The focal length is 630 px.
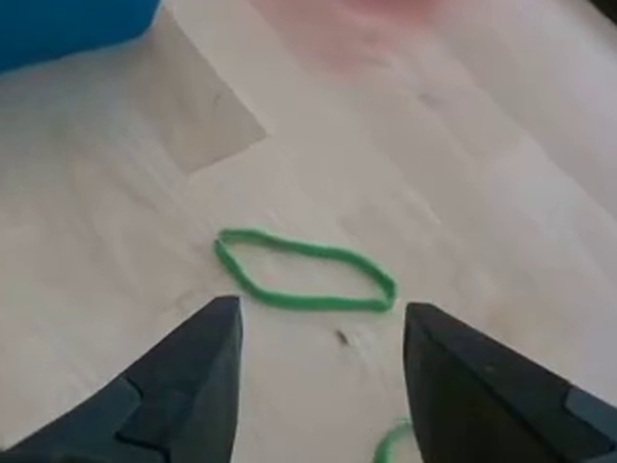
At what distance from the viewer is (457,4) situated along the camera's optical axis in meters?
0.40

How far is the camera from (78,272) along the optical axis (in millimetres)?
225

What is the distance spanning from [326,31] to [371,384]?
19.6cm

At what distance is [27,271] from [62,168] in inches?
1.86

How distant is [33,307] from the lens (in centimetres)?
21.3

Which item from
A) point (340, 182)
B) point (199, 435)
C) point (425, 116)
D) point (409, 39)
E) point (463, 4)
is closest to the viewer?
point (199, 435)

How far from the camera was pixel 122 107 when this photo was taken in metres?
0.27

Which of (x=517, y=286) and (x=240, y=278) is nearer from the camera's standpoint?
(x=240, y=278)

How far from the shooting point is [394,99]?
0.33 metres

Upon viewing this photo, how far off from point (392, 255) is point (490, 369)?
7.82 inches

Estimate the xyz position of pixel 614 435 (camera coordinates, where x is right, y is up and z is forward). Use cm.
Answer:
(3.1, -2.0, 6.5)

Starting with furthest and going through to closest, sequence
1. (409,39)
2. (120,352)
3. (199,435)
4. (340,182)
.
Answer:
(409,39) → (340,182) → (120,352) → (199,435)

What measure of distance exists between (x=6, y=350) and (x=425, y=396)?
0.16 metres

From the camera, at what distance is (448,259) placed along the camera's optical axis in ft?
0.95

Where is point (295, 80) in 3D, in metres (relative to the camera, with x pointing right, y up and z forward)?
(-0.007, 0.077, 0.316)

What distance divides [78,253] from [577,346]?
218mm

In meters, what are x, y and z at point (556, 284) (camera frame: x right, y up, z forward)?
(0.116, -0.025, 0.302)

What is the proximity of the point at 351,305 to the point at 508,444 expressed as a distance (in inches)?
7.27

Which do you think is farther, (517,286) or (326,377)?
(517,286)

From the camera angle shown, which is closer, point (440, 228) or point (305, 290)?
point (305, 290)

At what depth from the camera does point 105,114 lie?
0.27 m

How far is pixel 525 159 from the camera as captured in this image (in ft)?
1.13

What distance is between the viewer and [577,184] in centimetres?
34.6
